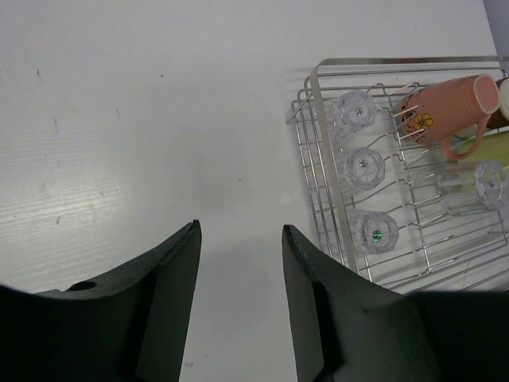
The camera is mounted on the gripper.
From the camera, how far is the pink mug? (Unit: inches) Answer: 15.6 inches
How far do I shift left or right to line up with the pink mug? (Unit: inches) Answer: 10.4 inches right
